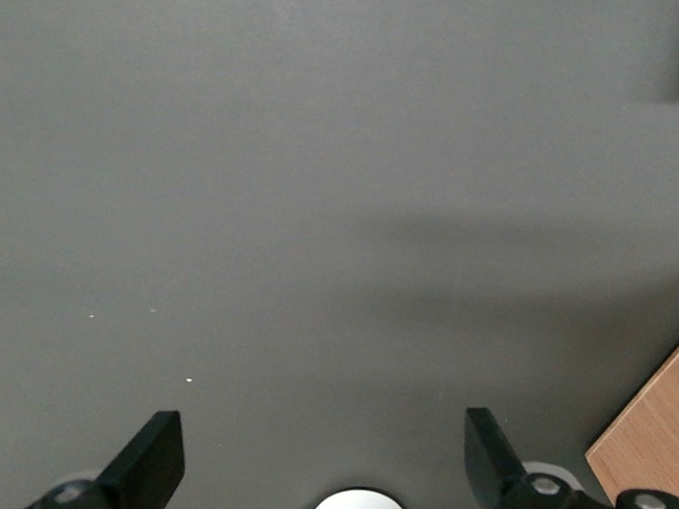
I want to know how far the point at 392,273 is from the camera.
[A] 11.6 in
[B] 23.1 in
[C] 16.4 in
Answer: B
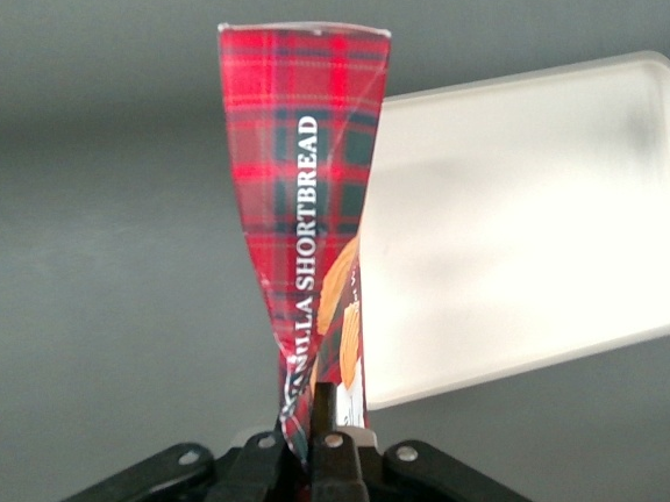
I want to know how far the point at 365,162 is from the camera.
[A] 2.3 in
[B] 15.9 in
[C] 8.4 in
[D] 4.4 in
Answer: D
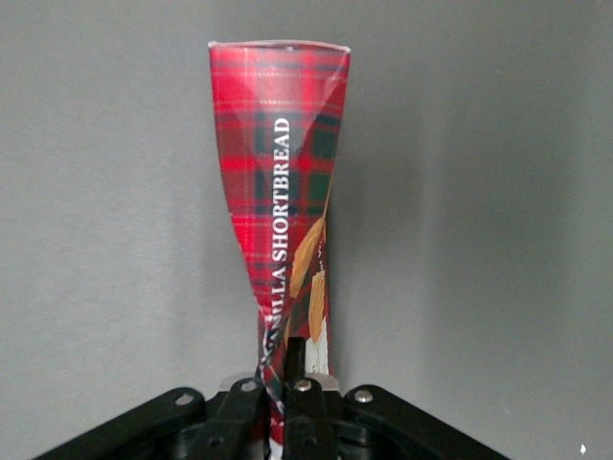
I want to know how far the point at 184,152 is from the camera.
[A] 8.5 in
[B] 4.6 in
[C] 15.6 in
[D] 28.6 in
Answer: A
